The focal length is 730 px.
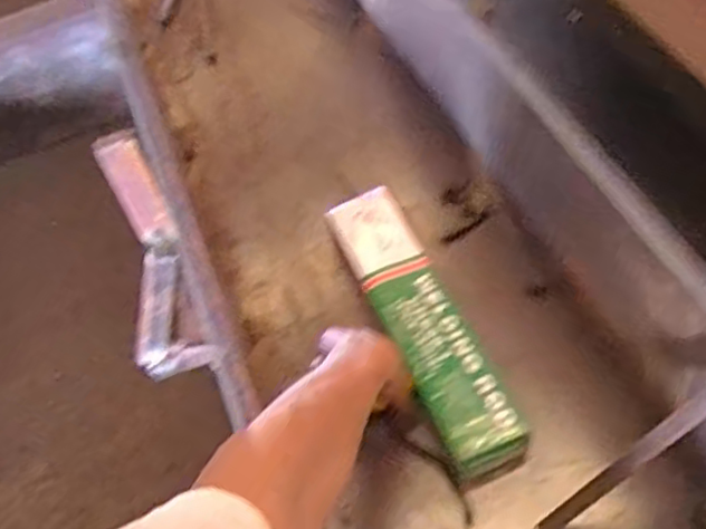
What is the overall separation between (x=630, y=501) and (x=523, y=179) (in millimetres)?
372

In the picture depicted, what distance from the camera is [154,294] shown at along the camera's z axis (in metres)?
0.997

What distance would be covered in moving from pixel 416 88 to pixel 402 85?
23 mm

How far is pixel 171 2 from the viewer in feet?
4.433

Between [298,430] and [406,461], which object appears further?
[406,461]

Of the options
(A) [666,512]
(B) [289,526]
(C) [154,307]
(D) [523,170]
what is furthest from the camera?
(C) [154,307]

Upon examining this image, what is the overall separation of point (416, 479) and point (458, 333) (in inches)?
6.20

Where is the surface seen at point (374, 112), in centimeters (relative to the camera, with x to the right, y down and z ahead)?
(3.3, -23.4, 112.1)

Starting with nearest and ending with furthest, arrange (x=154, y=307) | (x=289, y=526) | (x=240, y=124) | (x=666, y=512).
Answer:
1. (x=289, y=526)
2. (x=666, y=512)
3. (x=154, y=307)
4. (x=240, y=124)

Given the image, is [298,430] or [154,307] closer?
[298,430]

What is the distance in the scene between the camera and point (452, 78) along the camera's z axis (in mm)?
1091

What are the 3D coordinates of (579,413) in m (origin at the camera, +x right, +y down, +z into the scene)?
(0.240, 0.158, 0.775)

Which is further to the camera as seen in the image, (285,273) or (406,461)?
(285,273)

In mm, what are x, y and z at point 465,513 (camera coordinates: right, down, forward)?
(110, 244, 713)

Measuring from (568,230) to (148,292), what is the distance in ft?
1.828

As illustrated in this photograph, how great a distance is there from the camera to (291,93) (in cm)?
116.2

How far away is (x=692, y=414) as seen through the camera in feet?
1.885

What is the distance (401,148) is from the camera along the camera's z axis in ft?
3.522

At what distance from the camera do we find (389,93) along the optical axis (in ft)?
3.742

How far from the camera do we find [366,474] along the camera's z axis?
0.738 metres

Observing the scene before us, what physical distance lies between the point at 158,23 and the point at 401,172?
1.835 ft

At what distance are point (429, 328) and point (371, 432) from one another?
0.411ft

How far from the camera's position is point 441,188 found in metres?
1.016
